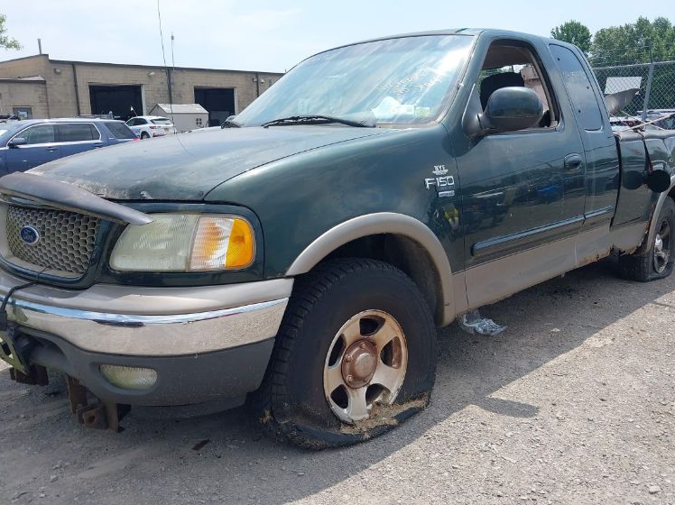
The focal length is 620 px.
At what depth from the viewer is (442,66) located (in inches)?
134

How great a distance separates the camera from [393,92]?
133 inches

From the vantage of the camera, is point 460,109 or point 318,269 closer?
point 318,269

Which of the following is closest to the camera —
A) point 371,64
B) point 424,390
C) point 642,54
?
point 424,390

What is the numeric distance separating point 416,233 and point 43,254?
5.23ft

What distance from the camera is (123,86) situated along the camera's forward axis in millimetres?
43534

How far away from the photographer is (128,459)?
8.86 ft

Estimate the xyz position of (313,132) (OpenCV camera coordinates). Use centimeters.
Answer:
(-12, -59, 305)

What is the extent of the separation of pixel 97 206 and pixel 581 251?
10.3 feet

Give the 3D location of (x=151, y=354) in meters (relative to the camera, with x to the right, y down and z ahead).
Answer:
(-0.67, 0.37, 2.22)

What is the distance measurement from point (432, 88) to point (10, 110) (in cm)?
4118

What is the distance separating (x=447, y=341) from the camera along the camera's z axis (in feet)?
13.5

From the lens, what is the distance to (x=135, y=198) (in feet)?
7.73

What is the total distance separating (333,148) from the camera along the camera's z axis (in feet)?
8.80

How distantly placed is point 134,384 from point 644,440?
225cm

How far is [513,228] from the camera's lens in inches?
134

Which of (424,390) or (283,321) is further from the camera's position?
(424,390)

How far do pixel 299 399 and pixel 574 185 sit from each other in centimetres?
234

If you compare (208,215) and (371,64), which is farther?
(371,64)

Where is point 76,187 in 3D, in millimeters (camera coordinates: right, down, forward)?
(-1055, -264, 2519)

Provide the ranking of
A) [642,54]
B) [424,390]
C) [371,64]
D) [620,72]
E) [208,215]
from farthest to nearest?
1. [642,54]
2. [620,72]
3. [371,64]
4. [424,390]
5. [208,215]

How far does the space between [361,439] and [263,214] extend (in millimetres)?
1121

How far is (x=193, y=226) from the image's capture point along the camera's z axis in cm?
228
